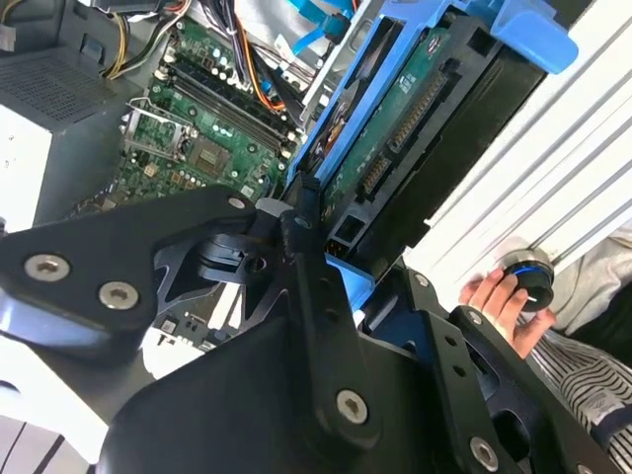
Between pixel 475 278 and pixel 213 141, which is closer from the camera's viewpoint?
pixel 213 141

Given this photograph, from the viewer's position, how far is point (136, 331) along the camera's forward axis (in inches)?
2.61

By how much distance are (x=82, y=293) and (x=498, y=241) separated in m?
0.50

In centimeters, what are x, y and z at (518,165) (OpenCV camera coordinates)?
(22.8, -7.7, 43.4)

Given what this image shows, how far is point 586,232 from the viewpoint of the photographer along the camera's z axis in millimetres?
466

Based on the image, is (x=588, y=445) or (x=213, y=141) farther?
(x=213, y=141)

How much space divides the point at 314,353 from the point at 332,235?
0.06 metres

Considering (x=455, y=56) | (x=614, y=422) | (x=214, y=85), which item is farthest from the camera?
(x=614, y=422)

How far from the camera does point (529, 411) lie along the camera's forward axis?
0.09 metres

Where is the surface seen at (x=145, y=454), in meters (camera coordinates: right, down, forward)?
(-0.023, 0.030, 0.053)

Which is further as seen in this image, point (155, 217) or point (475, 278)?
point (475, 278)

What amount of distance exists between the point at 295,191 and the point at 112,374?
0.10m

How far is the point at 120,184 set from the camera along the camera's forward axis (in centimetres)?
48.7

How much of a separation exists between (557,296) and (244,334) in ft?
2.75

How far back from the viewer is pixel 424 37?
0.381ft

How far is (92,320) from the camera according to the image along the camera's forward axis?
0.207ft

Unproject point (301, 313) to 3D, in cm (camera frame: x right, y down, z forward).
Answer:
(-0.3, 1.6, 8.1)

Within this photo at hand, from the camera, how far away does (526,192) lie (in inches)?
17.70

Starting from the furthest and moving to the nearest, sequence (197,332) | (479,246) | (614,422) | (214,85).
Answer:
(614,422), (479,246), (197,332), (214,85)

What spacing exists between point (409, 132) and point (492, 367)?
2.72 inches

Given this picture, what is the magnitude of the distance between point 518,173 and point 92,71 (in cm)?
47.4

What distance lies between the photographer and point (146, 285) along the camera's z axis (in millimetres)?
74

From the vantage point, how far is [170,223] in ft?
0.30
